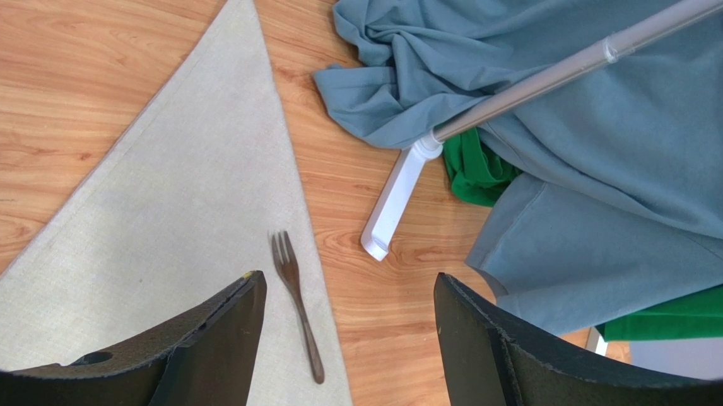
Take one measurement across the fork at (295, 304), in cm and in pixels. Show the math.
Physical size ≈ 16.6 cm
Edges: (277, 231), (315, 382)
Apparent size = √((315 - 277)² + (382 - 231)²) = 156 px
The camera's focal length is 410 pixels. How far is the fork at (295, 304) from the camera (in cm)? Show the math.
Distance from the camera = focal length × physical size / apparent size = 410 × 16.6 / 156 = 43.6 cm
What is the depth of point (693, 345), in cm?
76.2
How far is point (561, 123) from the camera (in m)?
0.42
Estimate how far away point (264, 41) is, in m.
0.46
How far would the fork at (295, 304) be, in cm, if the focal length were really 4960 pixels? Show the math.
Distance from the camera = focal length × physical size / apparent size = 4960 × 16.6 / 156 = 527.8 cm
